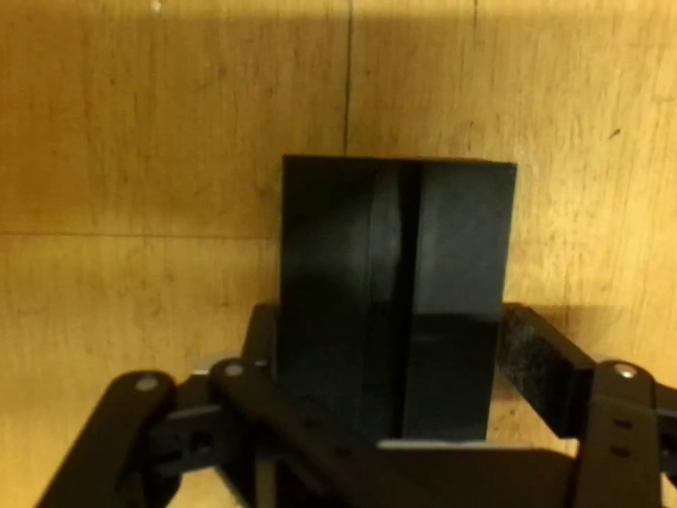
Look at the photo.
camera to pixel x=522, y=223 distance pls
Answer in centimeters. ~16.2 centimeters.
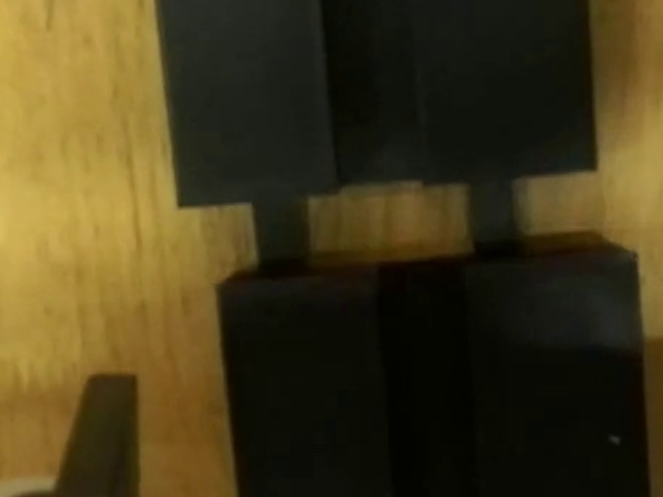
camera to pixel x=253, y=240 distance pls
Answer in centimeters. ~17.9 centimeters.
